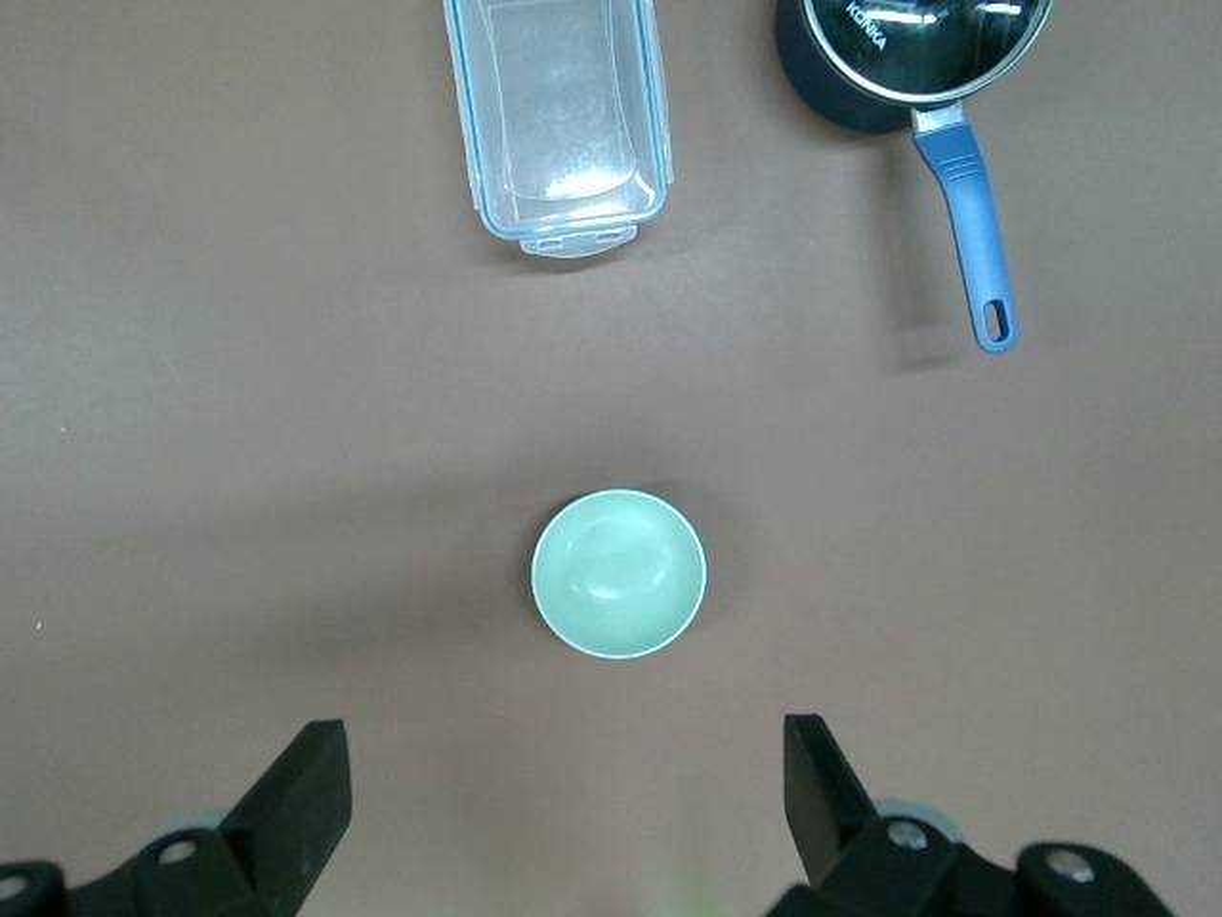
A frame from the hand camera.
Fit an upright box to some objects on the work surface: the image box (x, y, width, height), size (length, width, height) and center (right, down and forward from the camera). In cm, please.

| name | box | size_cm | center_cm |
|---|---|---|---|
| mint green bowl | [531, 489, 175, 170] | [13.2, 12.6, 3.8] | [0.7, 9.1, 59.7] |

